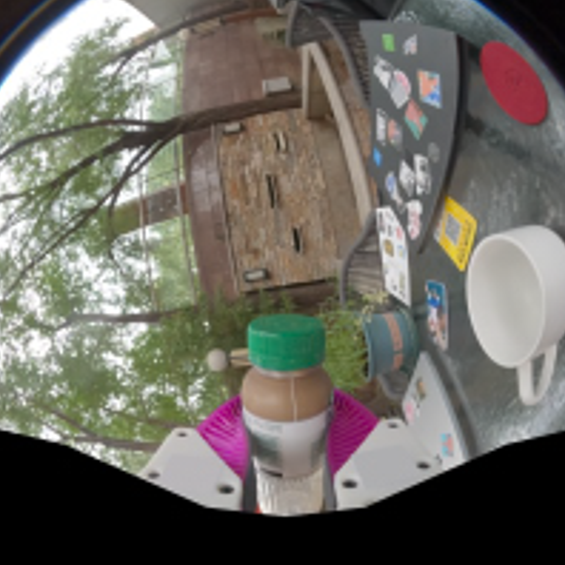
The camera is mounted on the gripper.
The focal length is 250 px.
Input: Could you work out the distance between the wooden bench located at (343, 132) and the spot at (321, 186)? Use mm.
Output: 1659 millimetres
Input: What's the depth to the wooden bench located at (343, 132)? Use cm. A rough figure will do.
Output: 154 centimetres
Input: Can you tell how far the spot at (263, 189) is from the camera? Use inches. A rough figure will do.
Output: 128 inches
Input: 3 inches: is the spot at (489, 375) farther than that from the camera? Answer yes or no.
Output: Yes
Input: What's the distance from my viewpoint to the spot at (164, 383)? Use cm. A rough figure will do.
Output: 300 centimetres
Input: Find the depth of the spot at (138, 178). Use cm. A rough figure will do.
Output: 330 centimetres
